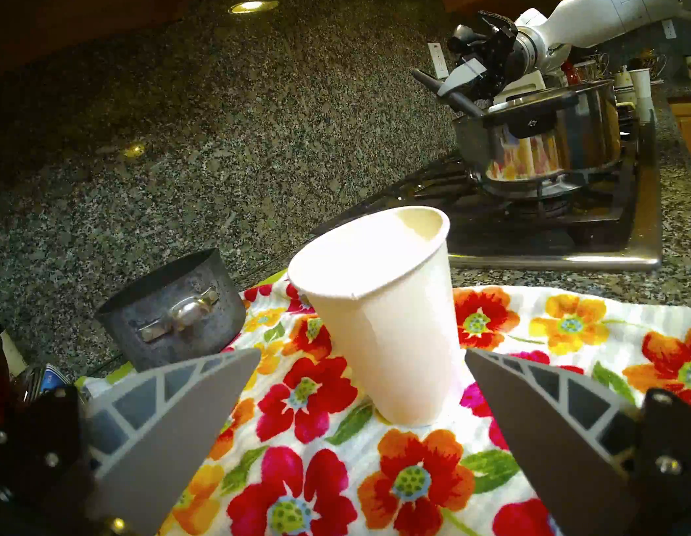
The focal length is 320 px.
The 3D distance between pixel (x=181, y=184) and pixel (x=414, y=153) comes to 620 mm.
As far as I can tell, pixel (x=504, y=8) is 1000 mm from the camera.
Seen from the camera, of pixel (x=379, y=205) and pixel (x=414, y=153) the further one is pixel (x=414, y=153).
In this image, the depth of pixel (x=181, y=184) is roughly 505 mm.
Measured in 3D, the distance from pixel (x=379, y=205) to pixel (x=621, y=65) is 1984 mm.
The depth of pixel (x=65, y=452) is 49 mm.
